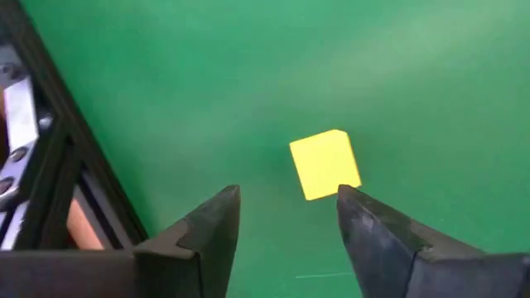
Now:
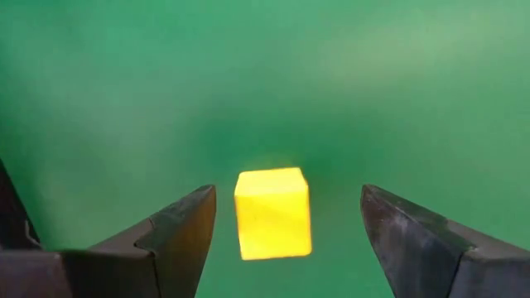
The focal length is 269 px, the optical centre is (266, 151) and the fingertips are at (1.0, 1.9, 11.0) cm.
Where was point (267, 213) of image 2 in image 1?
[319, 160]
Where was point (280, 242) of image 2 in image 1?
[333, 182]
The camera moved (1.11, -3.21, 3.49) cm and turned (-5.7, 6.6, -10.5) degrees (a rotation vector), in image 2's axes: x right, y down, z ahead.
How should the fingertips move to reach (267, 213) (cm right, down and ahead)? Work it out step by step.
Same point in image 1: (319, 160)
Lens distortion: small
Without the rotation = (319, 160) rotated by (5.7, -6.6, 10.5) degrees = (287, 140)
Parallax in y = 140 - 213 = -73 px
Pixels from centre = 140 - 151 = -11 px
Depth = (focal length * move down - pixels from centre * move ahead) / parallax = (269 * (-3.21) - (-11) * 3.49) / (-73) = (-863.49 - (-38.39)) / (-73) = -825.1 / (-73) = 11.3 cm
Right of the camera = (x - centre x) * depth / focal length = (267 - 266) * 11.3 / 269 = 0.0 cm
Down from the camera = (y - centre y) * depth / focal length = (213 - 151) * 11.3 / 269 = 2.6 cm
From the fingertips = (right, down, depth) - fingertips = (0.0, 2.6, 11.3) - (1.0, 1.9, 11.0) = (-1.0, 0.7, 0.3) cm
Between the fingers? yes
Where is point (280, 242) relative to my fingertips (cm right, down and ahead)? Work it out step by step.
Same point in image 1: (333, 182)
Lens distortion: small
Without the rotation = (333, 182) rotated by (5.7, -6.6, 10.5) degrees = (296, 163)
Parallax in y = 163 - 242 = -79 px
Pixels from centre = 163 - 151 = 12 px
Depth = (focal length * move down - pixels from centre * move ahead) / parallax = (269 * (-3.21) - 12 * 3.49) / (-79) = (-863.49 - 41.88) / (-79) = -905.37 / (-79) = 11.5 cm
Right of the camera = (x - centre x) * depth / focal length = (280 - 266) * 11.5 / 269 = 0.6 cm
Down from the camera = (y - centre y) * depth / focal length = (242 - 151) * 11.5 / 269 = 3.9 cm
From the fingertips = (right, down, depth) - fingertips = (0.6, 3.9, 11.5) - (1.0, 1.9, 11.0) = (-0.4, 2.0, 0.5) cm
Between the fingers? no
